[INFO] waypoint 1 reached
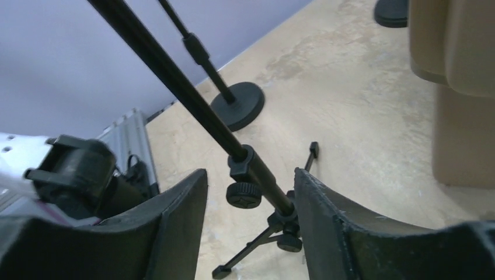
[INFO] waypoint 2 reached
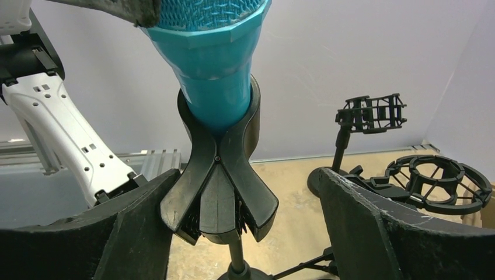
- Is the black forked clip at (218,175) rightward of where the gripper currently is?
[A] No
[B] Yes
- [A]
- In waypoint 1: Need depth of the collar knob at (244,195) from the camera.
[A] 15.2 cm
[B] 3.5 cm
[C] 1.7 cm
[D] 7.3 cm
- [A]
